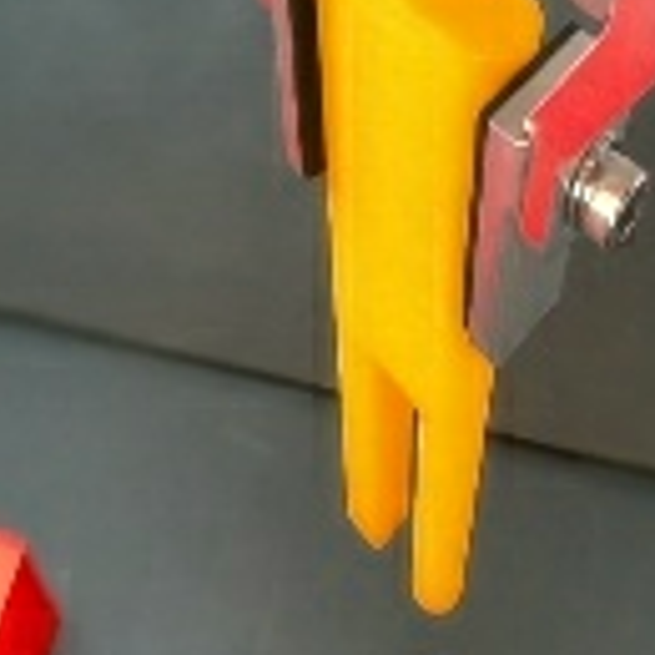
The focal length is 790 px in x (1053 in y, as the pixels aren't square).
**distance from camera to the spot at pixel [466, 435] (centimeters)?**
about 17.3 centimeters

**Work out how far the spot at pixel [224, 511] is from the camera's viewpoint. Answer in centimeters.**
about 37.2 centimeters

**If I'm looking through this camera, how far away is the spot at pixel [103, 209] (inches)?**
about 16.0 inches

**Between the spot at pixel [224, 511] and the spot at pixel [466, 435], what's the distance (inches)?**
about 8.6 inches

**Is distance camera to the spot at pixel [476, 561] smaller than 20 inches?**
yep

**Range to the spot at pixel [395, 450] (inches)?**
about 8.0 inches

